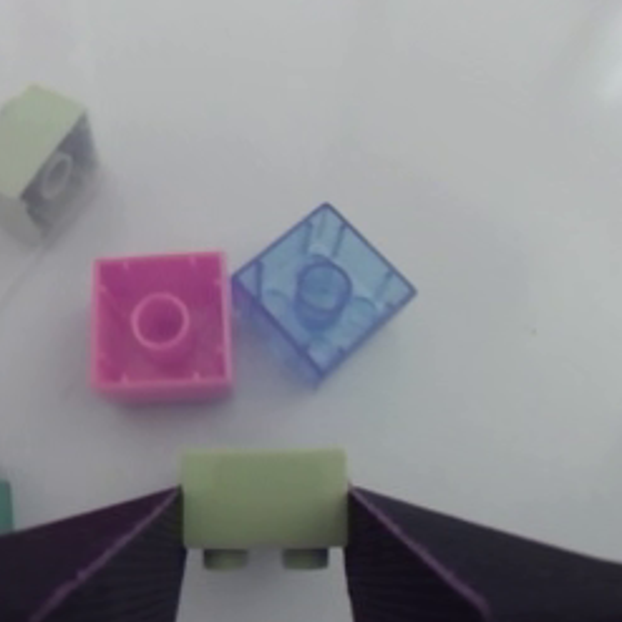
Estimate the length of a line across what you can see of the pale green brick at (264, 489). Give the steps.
Actual size ≈ 1.8 cm
Edge pixels: (264, 452), (264, 550)
Apparent size = 550 − 452 = 98 px
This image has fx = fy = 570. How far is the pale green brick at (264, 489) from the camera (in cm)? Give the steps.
Distance from the camera = focal length × actual size ÷ apparent size = 570 × 1.8 ÷ 98 = 10.5 cm
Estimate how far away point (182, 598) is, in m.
0.131
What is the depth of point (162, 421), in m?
0.143
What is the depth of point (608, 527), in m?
0.137
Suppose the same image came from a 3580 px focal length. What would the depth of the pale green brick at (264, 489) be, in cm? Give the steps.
Distance from the camera = focal length × actual size ÷ apparent size = 3580 × 1.8 ÷ 98 = 65.8 cm
